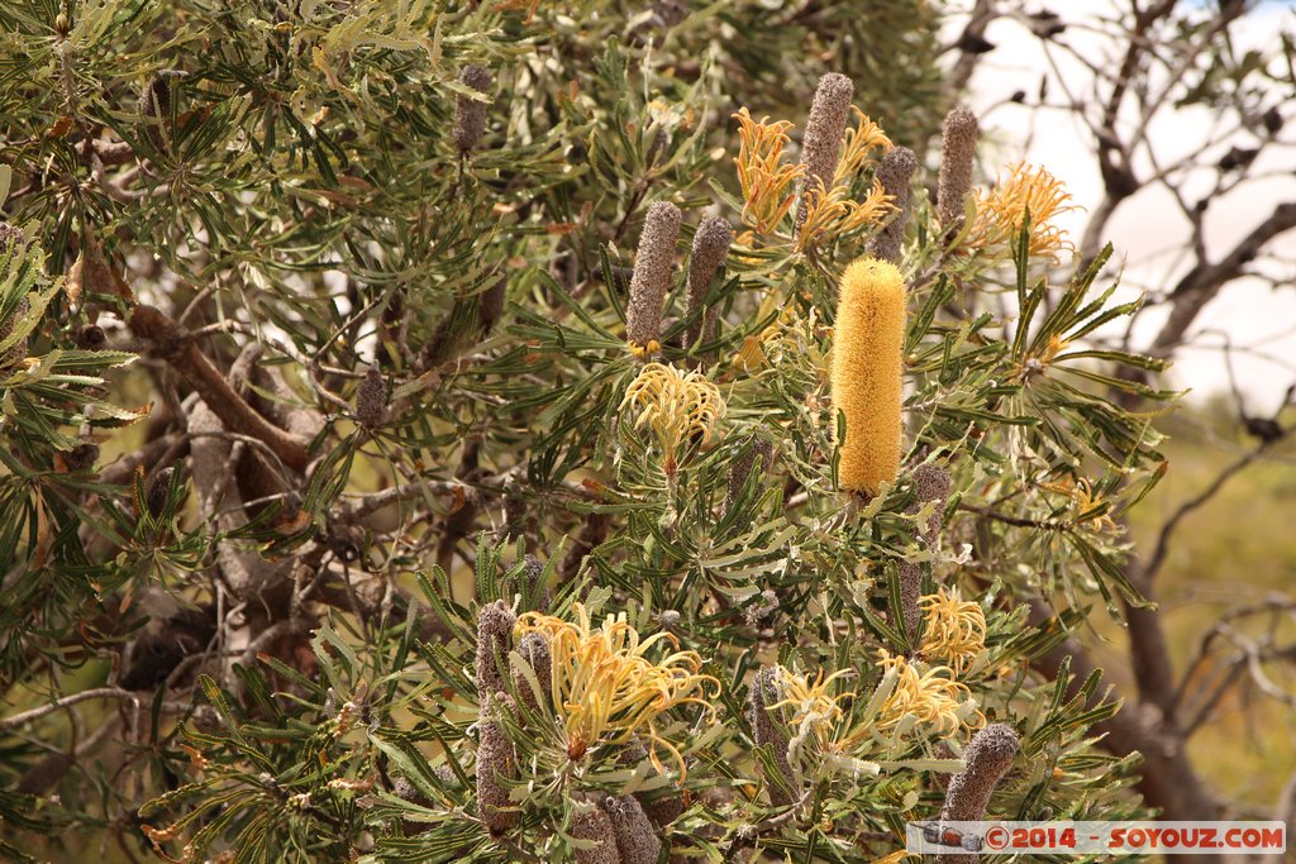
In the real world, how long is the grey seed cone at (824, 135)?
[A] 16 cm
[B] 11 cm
[B]
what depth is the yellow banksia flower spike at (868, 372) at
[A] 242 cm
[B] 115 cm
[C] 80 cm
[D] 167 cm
[B]
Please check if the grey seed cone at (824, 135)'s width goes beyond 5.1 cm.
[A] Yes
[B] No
[B]
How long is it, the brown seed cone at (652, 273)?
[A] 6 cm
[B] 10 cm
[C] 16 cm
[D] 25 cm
[B]
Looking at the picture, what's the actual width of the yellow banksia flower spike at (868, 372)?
4 cm
